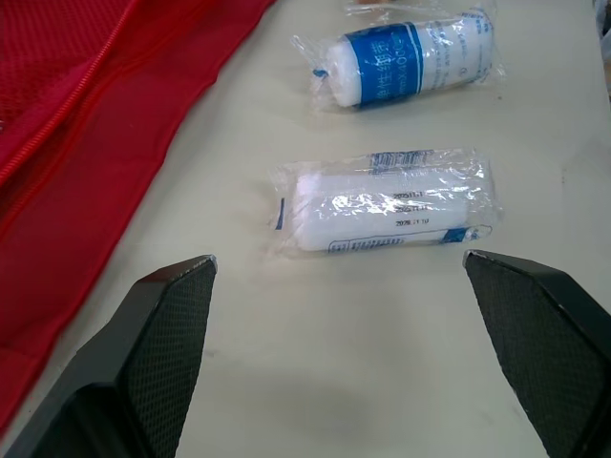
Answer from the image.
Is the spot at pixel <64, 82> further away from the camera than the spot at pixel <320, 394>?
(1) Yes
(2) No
1
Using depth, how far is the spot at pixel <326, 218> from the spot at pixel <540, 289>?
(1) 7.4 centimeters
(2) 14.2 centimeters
1
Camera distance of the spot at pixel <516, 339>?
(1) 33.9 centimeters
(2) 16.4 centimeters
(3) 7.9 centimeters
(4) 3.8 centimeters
3
